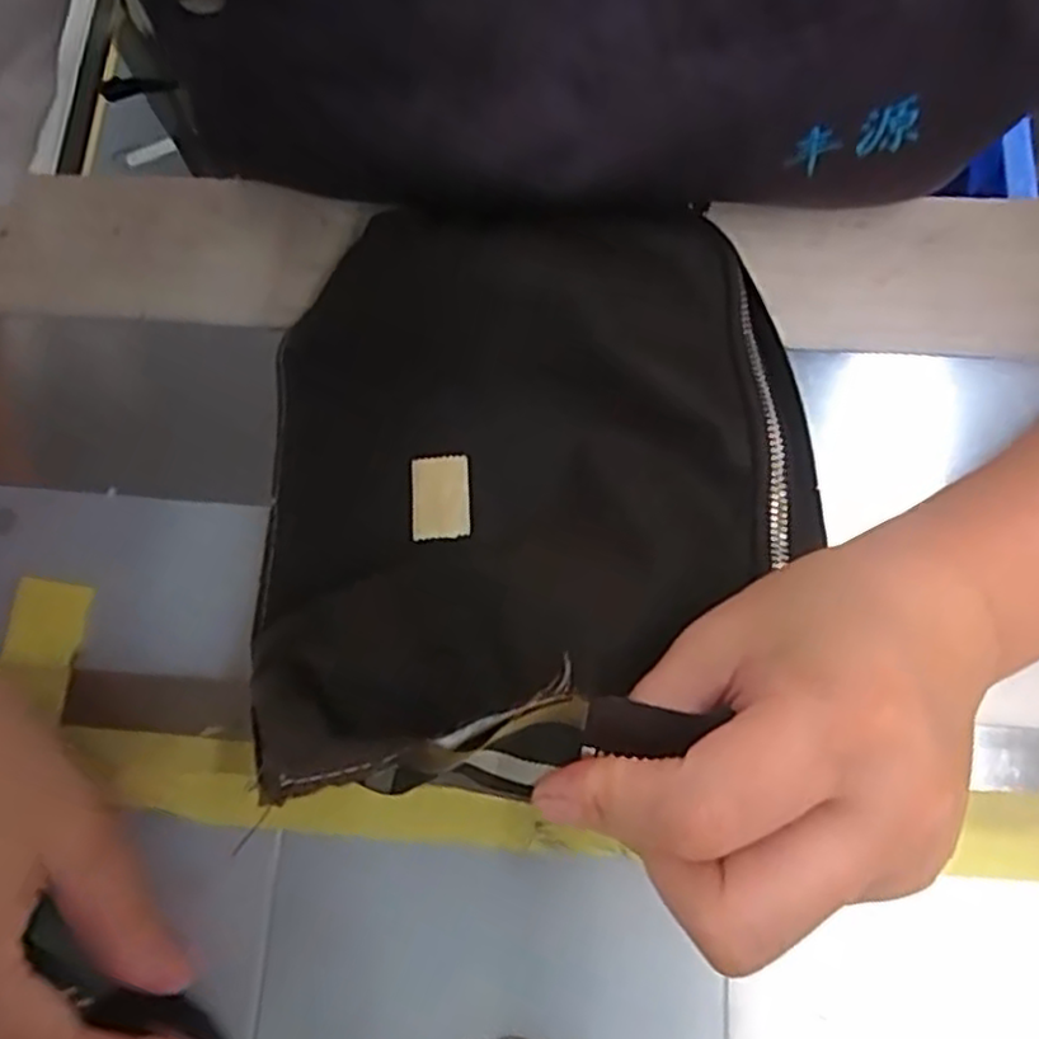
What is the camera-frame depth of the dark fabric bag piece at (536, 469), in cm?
22.9
